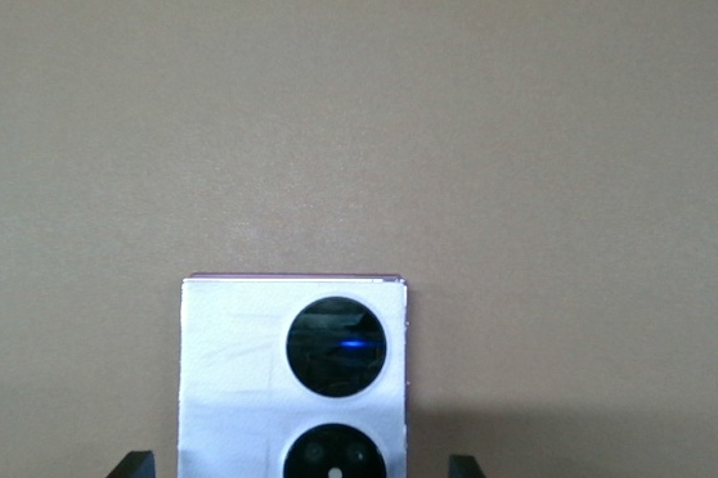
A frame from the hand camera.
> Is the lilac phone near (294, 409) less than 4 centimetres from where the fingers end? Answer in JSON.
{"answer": true}
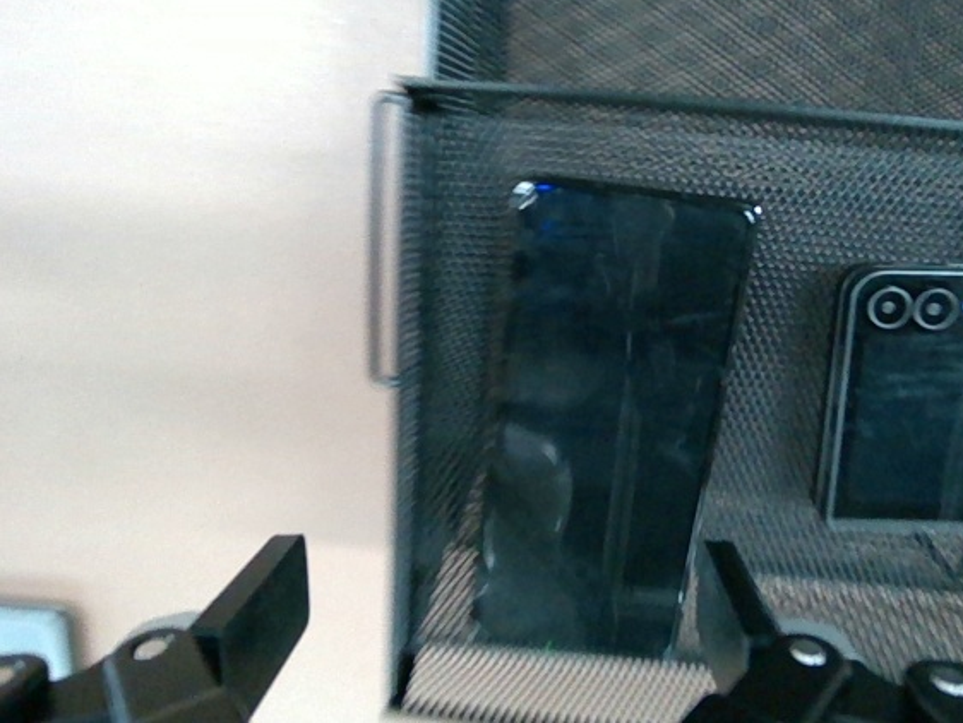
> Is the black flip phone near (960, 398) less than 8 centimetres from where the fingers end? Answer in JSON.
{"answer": false}
